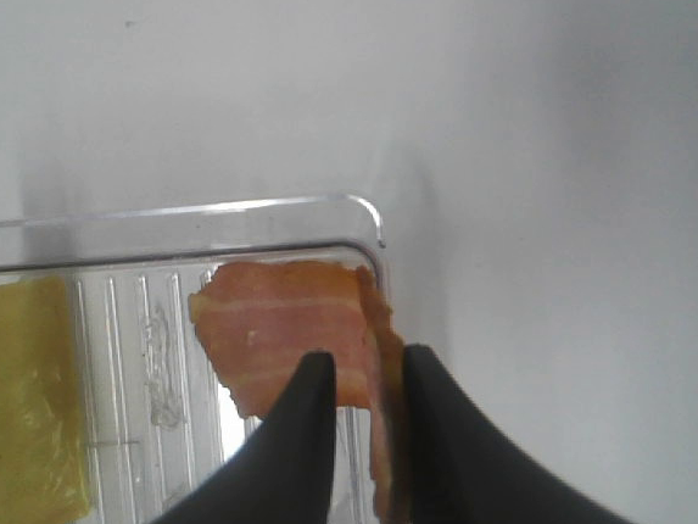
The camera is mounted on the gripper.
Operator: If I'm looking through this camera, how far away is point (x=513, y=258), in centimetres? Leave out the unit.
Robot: 18.3
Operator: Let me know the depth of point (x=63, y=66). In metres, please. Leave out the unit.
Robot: 0.195
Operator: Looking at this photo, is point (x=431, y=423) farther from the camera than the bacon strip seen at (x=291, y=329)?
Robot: No.
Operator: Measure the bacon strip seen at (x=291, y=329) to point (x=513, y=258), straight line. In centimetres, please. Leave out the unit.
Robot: 7.0
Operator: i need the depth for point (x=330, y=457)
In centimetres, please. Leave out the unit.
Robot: 10.3
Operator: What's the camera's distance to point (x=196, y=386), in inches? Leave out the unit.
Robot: 7.9
